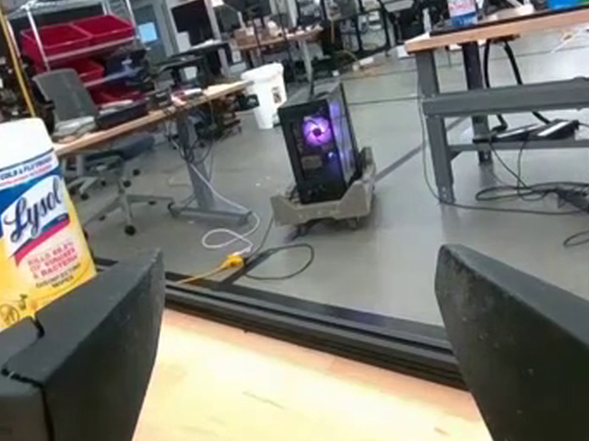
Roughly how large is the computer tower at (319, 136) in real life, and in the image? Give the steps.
True size ≈ 48.6 cm
Opposite edges: (310, 98), (334, 200)
Size in the image = √((334 - 310)² + (200 - 98)²) = 105 px
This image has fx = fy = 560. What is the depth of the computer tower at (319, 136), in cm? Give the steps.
Distance = focal length × true size / size in the image = 560 × 48.6 / 105 = 259.2 cm
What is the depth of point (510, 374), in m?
0.082
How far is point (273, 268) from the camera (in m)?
2.420
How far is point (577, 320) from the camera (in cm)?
7.3
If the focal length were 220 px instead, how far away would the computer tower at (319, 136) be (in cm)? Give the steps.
Distance = focal length × true size / size in the image = 220 × 48.6 / 105 = 101.8 cm
